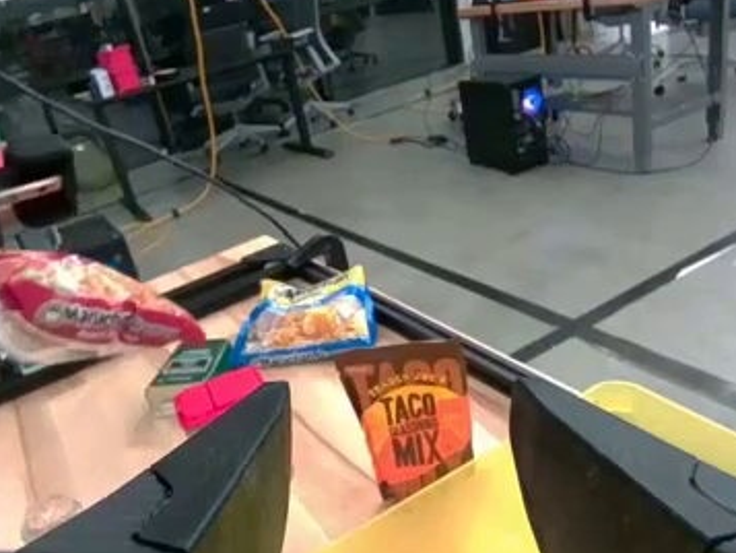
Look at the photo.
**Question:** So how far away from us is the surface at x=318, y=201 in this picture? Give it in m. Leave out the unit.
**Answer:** 3.93

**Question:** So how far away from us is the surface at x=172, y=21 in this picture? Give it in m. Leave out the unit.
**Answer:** 4.53

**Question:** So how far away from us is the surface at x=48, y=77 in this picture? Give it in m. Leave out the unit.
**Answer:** 4.14

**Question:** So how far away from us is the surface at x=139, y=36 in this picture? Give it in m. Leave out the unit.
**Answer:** 4.17

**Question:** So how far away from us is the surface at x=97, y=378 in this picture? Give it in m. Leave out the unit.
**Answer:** 0.70

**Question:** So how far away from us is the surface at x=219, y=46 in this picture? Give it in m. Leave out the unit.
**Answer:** 4.62

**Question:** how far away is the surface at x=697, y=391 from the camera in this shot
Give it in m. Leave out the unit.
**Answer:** 1.81

